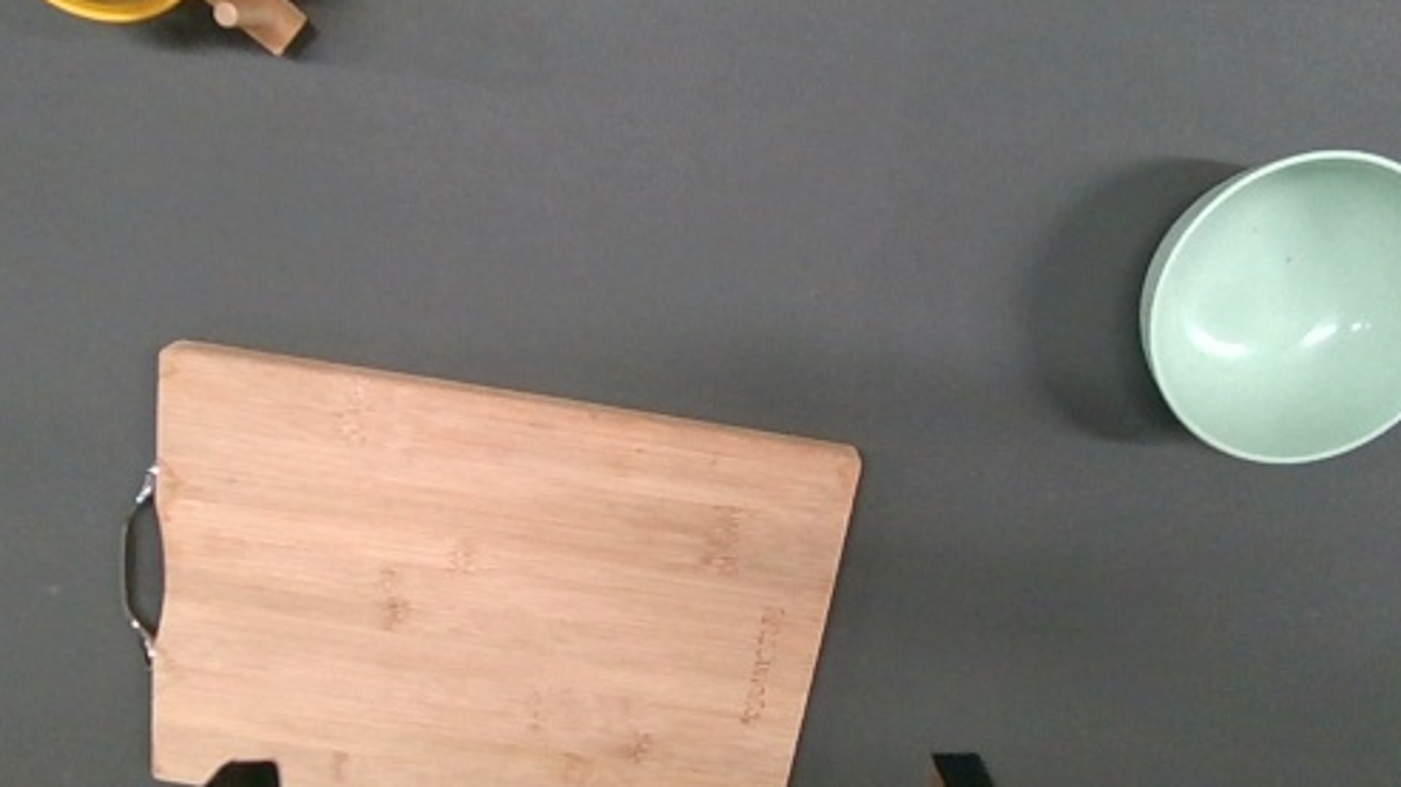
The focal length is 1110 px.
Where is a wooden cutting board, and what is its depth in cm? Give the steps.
Position in the image: (473, 606)
Opposite edges: (167, 559), (816, 658)
Size in the image = √((816 - 167)² + (658 - 559)²) = 657 px
Actual size ≈ 32.7 cm
Distance from the camera = focal length · actual size / size in the image = 1110 · 32.7 / 657 = 55.2 cm
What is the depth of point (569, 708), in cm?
56.6
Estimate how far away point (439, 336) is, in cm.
51.9
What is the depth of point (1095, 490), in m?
0.545
